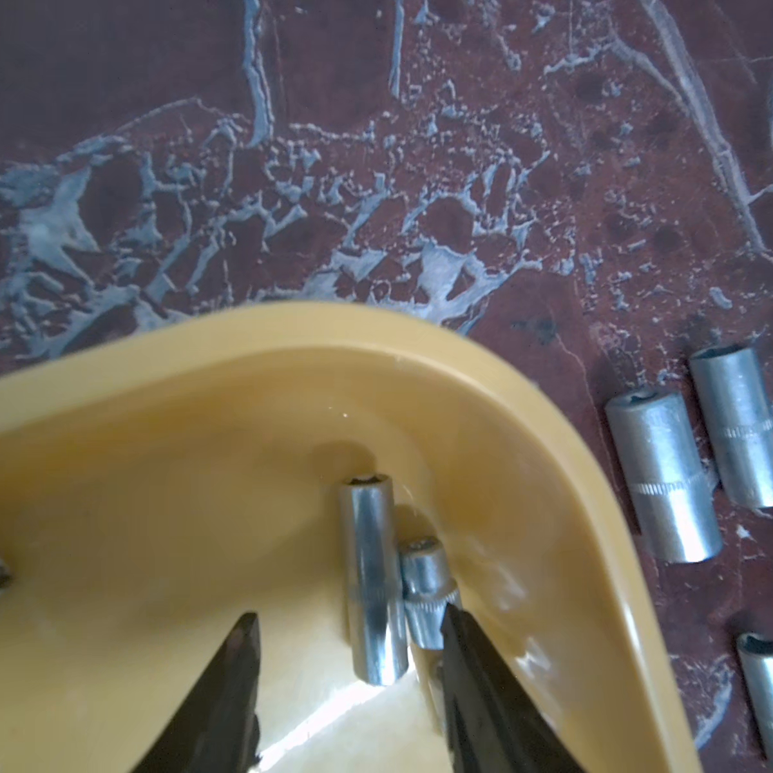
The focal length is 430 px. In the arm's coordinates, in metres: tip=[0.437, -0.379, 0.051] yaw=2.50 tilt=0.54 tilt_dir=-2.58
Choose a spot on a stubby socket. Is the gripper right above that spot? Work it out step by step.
Stubby socket: pixel (427, 576)
Where the gripper would land: (339, 592)
Gap right in the picture ≈ 0.023 m
Gap up in the picture ≈ 0.005 m
Picture right, in the arm's axes = (cos(yaw), sin(yaw)) = (cos(2.50), sin(2.50)) = (-0.801, 0.598)
Picture up, in the arm's axes = (-sin(yaw), cos(yaw)) = (-0.598, -0.801)
Move = gap right * picture right + gap up * picture up = 0.023 * (-0.801, 0.598) + 0.005 * (-0.598, -0.801) = (-0.021, 0.010) m
Target = tip + move = (0.437, -0.379) + (-0.021, 0.010) = (0.416, -0.369) m
Length of the move = sqrt((-0.021)^2 + 0.010^2) = 0.023 m
Lined up (within 0.02 m)? 0.023 >= 0.02, so no
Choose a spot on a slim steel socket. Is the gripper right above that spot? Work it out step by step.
Slim steel socket: pixel (367, 569)
Where the gripper would land: (339, 592)
Gap right in the picture ≈ 0.007 m
Gap up in the picture ≈ 0.008 m
Picture right, in the arm's axes = (cos(yaw), sin(yaw)) = (cos(2.50), sin(2.50)) = (-0.801, 0.598)
Picture up, in the arm's axes = (-sin(yaw), cos(yaw)) = (-0.598, -0.801)
Move = gap right * picture right + gap up * picture up = 0.007 * (-0.801, 0.598) + 0.008 * (-0.598, -0.801) = (-0.010, -0.002) m
Target = tip + move = (0.437, -0.379) + (-0.010, -0.002) = (0.427, -0.381) m
Length of the move = sqrt((-0.010)^2 + (-0.002)^2) = 0.010 m
Lined up (within 0.02 m)? 0.010 < 0.02, so yes
